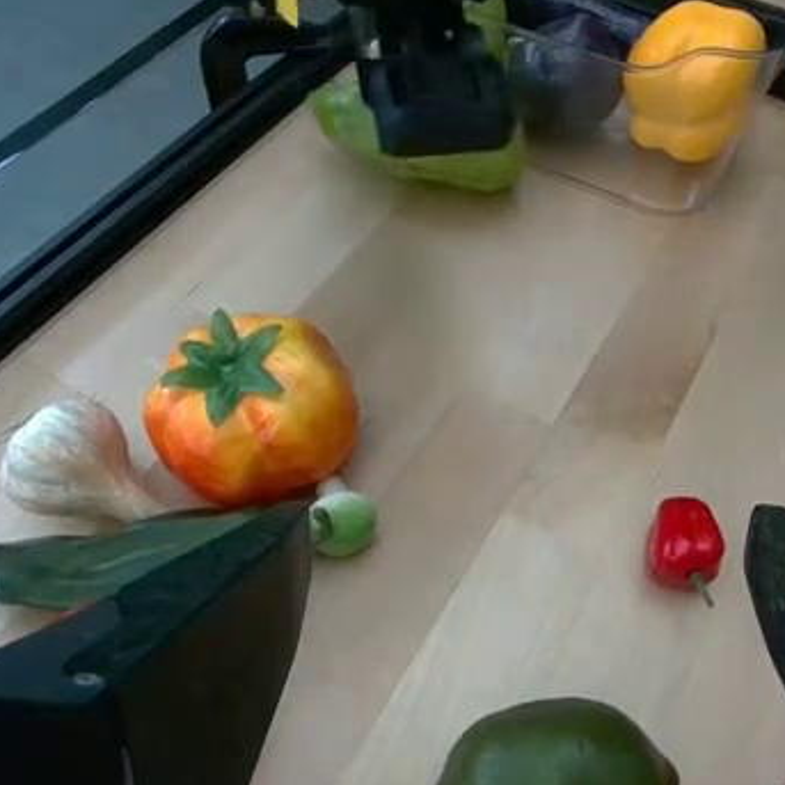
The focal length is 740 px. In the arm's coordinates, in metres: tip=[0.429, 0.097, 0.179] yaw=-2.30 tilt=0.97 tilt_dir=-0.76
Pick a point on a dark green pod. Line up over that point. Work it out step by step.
Dark green pod: pixel (46, 573)
Where the gripper would land: (484, 746)
Offset right in the picture ≈ -0.156 m
Offset up in the picture ≈ 0.056 m
Picture right, in the arm's axes = (cos(yaw), sin(yaw)) = (cos(-2.30), sin(-2.30)) = (-0.666, -0.746)
Picture up, in the arm's axes = (-sin(yaw), cos(yaw)) = (0.746, -0.666)
Move = offset right · picture right + offset up · picture up = -0.156 · (-0.666, -0.746) + 0.056 · (0.746, -0.666) = (0.146, 0.079) m
Goal = tip + move = (0.429, 0.097) + (0.146, 0.079) = (0.575, 0.176) m
Length of the move = √(0.146² + 0.079²) = 0.166 m
Already lined up (within 0.02 m)? 0.166 ≥ 0.02, so no
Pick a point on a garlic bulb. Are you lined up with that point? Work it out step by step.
Garlic bulb: pixel (67, 477)
Where the gripper would land: (484, 746)
Offset right in the picture ≈ -0.158 m
Offset up in the picture ≈ 0.092 m
Picture right, in the arm's axes = (cos(yaw), sin(yaw)) = (cos(-2.30), sin(-2.30)) = (-0.666, -0.746)
Picture up, in the arm's axes = (-sin(yaw), cos(yaw)) = (0.746, -0.666)
Move = offset right · picture right + offset up · picture up = -0.158 · (-0.666, -0.746) + 0.092 · (0.746, -0.666) = (0.174, 0.057) m
Goal = tip + move = (0.429, 0.097) + (0.174, 0.057) = (0.603, 0.154) m
Length of the move = √(0.174² + 0.057²) = 0.183 m
Lined up (within 0.02 m)? 0.183 ≥ 0.02, so no
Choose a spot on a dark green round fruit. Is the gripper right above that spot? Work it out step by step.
Dark green round fruit: pixel (557, 756)
Where the gripper would land: (484, 746)
Offset right in the picture ≈ 0.022 m
Offset up in the picture ≈ -0.005 m
Picture right, in the arm's axes = (cos(yaw), sin(yaw)) = (cos(-2.30), sin(-2.30)) = (-0.666, -0.746)
Picture up, in the arm's axes = (-sin(yaw), cos(yaw)) = (0.746, -0.666)
Move = offset right · picture right + offset up · picture up = 0.022 · (-0.666, -0.746) + (-0.005) · (0.746, -0.666) = (-0.018, -0.013) m
Goal = tip + move = (0.429, 0.097) + (-0.018, -0.013) = (0.411, 0.084) m
Length of the move = √((-0.018)² + (-0.013)²) = 0.022 m
Lined up (within 0.02 m)? 0.022 ≥ 0.02, so no
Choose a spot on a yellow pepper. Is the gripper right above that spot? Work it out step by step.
Yellow pepper: pixel (687, 90)
Where the gripper would land: (484, 746)
Offset right in the picture ≈ 0.110 m
Offset up in the picture ≈ 0.321 m
Picture right, in the arm's axes = (cos(yaw), sin(yaw)) = (cos(-2.30), sin(-2.30)) = (-0.666, -0.746)
Picture up, in the arm's axes = (-sin(yaw), cos(yaw)) = (0.746, -0.666)
Move = offset right · picture right + offset up · picture up = 0.110 · (-0.666, -0.746) + 0.321 · (0.746, -0.666) = (0.166, -0.296) m
Goal = tip + move = (0.429, 0.097) + (0.166, -0.296) = (0.595, -0.199) m
Length of the move = √(0.166² + (-0.296)²) = 0.339 m
Lined up (within 0.02 m)? 0.339 ≥ 0.02, so no
